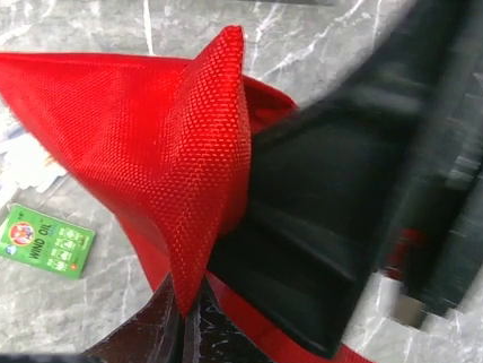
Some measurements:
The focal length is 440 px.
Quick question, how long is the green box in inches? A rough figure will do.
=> It comes to about 2 inches.
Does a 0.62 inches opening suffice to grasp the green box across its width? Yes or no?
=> No.
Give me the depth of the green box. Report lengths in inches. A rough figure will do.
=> The depth is 12 inches.
